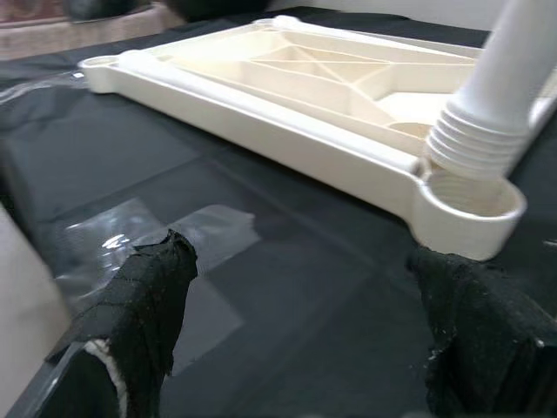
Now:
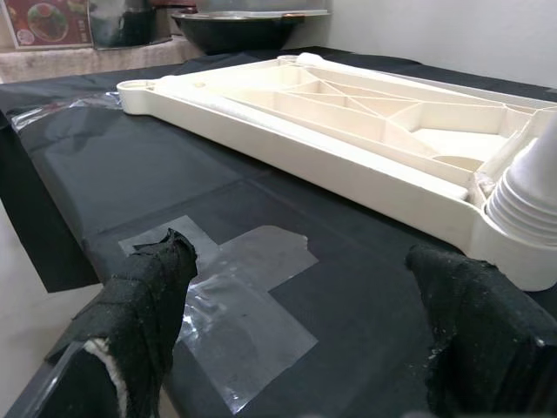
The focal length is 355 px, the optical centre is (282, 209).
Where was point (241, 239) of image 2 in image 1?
[188, 221]
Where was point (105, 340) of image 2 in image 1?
on the gripper
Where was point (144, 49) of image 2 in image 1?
[123, 19]
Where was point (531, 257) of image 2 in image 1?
[464, 229]
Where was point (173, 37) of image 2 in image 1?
[153, 4]
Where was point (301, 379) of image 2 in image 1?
[221, 359]
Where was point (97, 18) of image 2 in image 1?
out of view
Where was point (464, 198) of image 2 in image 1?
[411, 170]
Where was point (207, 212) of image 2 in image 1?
[158, 194]
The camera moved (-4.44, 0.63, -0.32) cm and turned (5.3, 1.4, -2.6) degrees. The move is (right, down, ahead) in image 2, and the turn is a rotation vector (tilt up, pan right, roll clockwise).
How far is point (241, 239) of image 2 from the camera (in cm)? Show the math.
Same point in image 1: (188, 221)
Lens distortion: small
With the camera's turn undone = (188, 221) rotated by (-5.3, -1.4, 2.6) degrees = (177, 250)
Shift in x = 177 - 241 = -64 px
Pixels from centre = 177 - 282 = -105 px
Depth = (focal length × move right - pixels from centre × move ahead) / shift = (355 × (-4.44) - (-105) × (-0.32)) / (-64) = (-1576.2 - 33.6) / (-64) = -1609.8 / (-64) = 25.2 cm
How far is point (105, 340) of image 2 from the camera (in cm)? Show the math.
Same point in image 1: it moves with the camera, so can't triangulate
Depth ≈ 5.9 cm
